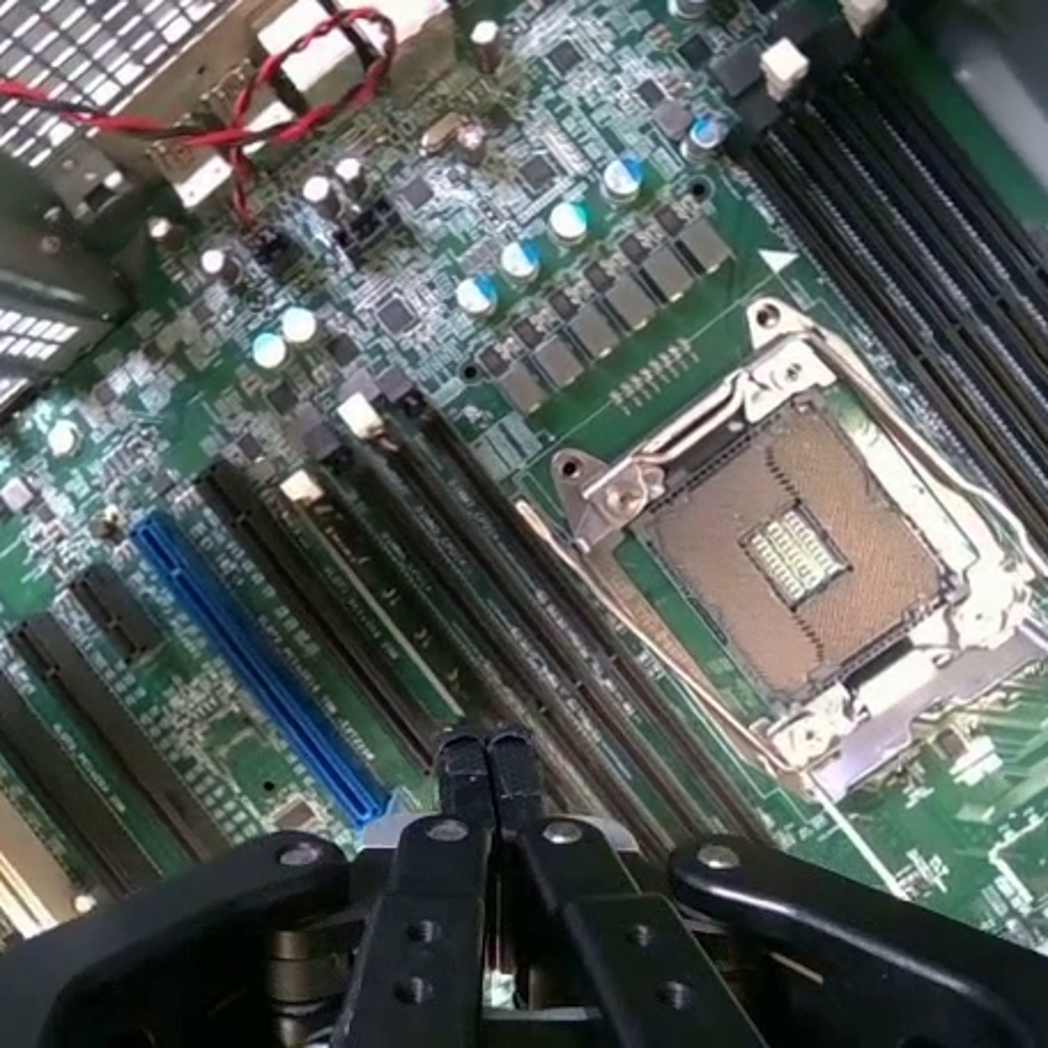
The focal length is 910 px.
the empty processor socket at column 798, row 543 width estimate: 0.05 m.
